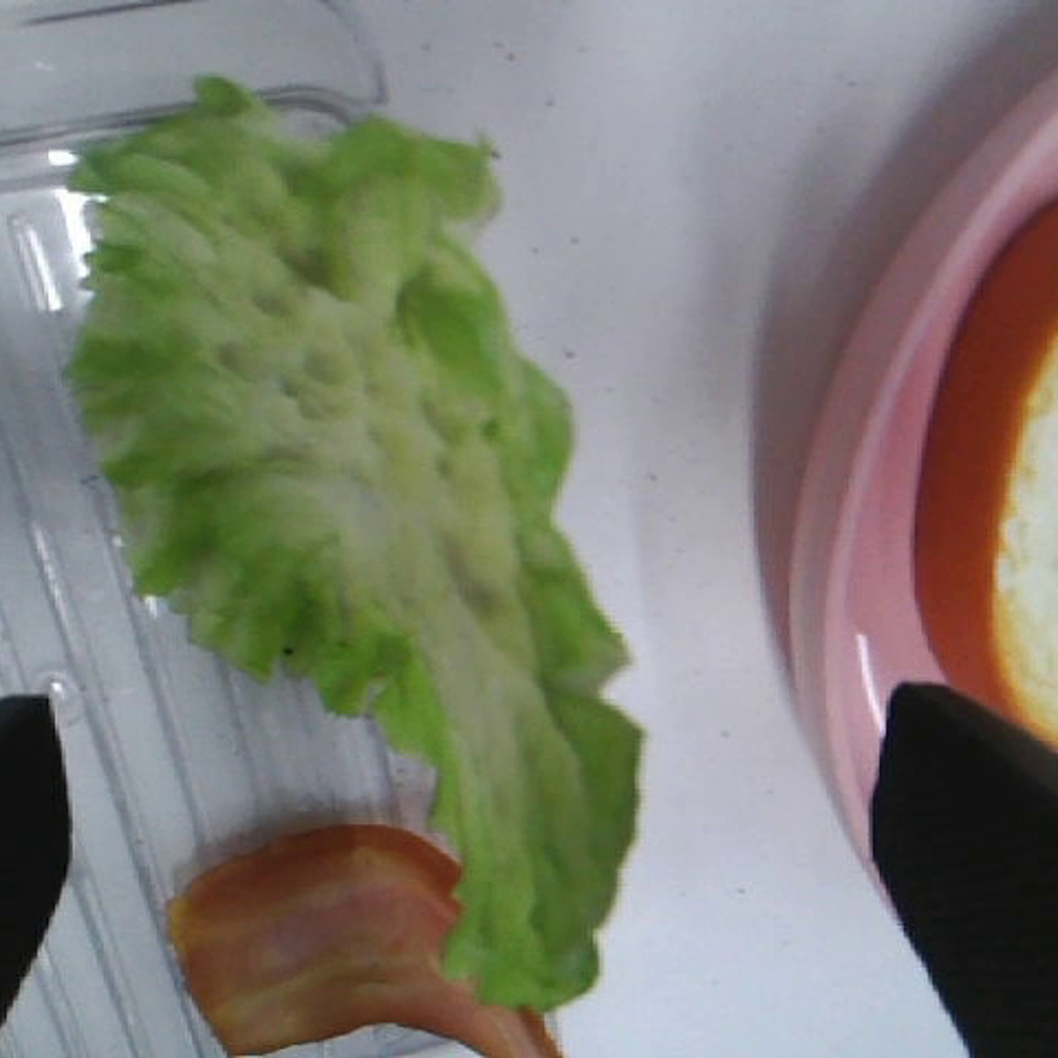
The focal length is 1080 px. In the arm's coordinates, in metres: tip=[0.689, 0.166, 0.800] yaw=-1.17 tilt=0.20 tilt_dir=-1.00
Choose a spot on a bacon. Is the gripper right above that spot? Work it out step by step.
Bacon: pixel (331, 959)
Spot straight below the gripper: (469, 766)
Gap right in the image ≈ -0.010 m
Gap up in the image ≈ -0.078 m
Image right, in the arm's axes = (cos(yaw), sin(yaw)) = (cos(-1.17), sin(-1.17)) = (0.390, -0.921)
Image up, in the arm's axes = (-sin(yaw), cos(yaw)) = (0.921, 0.390)
Move = gap right × image right + gap up × image up = -0.010 × (0.390, -0.921) + (-0.078) × (0.921, 0.390) = (-0.076, -0.021) m
Goal = tip + move = (0.689, 0.166) + (-0.076, -0.021) = (0.613, 0.145) m
Distance to move = √((-0.076)² + (-0.021)²) = 0.079 m
Lined up (within 0.02 m)? 0.079 ≥ 0.02, so no
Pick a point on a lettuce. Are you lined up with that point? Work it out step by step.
Lettuce: pixel (353, 571)
Spot straight below the gripper: (469, 766)
Gap right in the image ≈ -0.007 m
Gap up in the image ≈ 0.003 m
Image right, in the arm's axes = (cos(yaw), sin(yaw)) = (cos(-1.17), sin(-1.17)) = (0.390, -0.921)
Image up, in the arm's axes = (-sin(yaw), cos(yaw)) = (0.921, 0.390)
Move = gap right × image right + gap up × image up = -0.007 × (0.390, -0.921) + 0.003 × (0.921, 0.390) = (0.000, 0.008) m
Goal = tip + move = (0.689, 0.166) + (0.000, 0.008) = (0.689, 0.174) m
Distance to move = √(0.000² + 0.008²) = 0.008 m
Lined up (within 0.02 m)? 0.008 < 0.02, so yes
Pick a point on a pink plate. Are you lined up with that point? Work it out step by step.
Pink plate: pixel (851, 640)
Spot straight below the gripper: (469, 766)
Gap right in the image ≈ 0.079 m
Gap up in the image ≈ -0.016 m (as if seen from straight overhead; perspective puts the point's pixel above the landing spot)
Image right, in the arm's axes = (cos(yaw), sin(yaw)) = (cos(-1.17), sin(-1.17)) = (0.390, -0.921)
Image up, in the arm's axes = (-sin(yaw), cos(yaw)) = (0.921, 0.390)
Move = gap right × image right + gap up × image up = 0.079 × (0.390, -0.921) + (-0.016) × (0.921, 0.390) = (0.016, -0.079) m
Goal = tip + move = (0.689, 0.166) + (0.016, -0.079) = (0.705, 0.087) m
Distance to move = √(0.016² + (-0.079)²) = 0.081 m
Lined up (within 0.02 m)? 0.081 ≥ 0.02, so no
